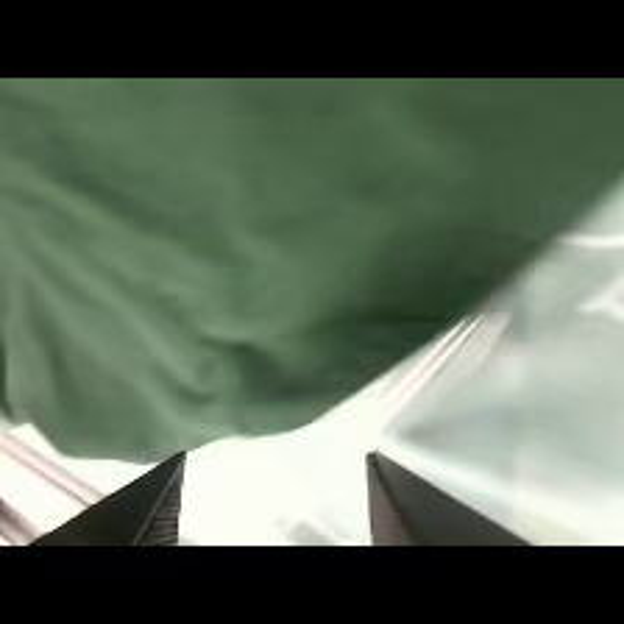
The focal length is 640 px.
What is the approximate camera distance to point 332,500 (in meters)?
0.225

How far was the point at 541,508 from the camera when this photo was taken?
16.0 centimetres

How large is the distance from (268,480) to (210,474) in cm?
4.3

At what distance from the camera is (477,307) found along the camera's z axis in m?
0.139

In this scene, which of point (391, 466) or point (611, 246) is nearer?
point (611, 246)

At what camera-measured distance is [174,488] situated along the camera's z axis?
17.6 cm

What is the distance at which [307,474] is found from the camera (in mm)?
227

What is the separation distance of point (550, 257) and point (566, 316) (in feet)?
0.043

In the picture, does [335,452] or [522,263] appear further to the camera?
[335,452]

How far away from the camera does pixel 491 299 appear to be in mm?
135

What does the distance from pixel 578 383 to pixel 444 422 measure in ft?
0.129

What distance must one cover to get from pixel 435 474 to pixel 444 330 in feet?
0.169

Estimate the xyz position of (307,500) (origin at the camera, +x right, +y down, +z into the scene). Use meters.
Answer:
(0.014, 0.057, 0.237)

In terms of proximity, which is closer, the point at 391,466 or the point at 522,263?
the point at 522,263

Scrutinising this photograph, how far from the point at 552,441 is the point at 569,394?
15 millimetres

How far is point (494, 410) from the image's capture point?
0.502 ft

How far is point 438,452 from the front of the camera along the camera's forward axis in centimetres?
17.4

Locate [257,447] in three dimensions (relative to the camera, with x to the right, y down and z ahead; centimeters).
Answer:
(-0.5, 3.8, 24.1)

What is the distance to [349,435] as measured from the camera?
7.77 inches

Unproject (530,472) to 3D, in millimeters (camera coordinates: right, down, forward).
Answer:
(63, 31, 156)
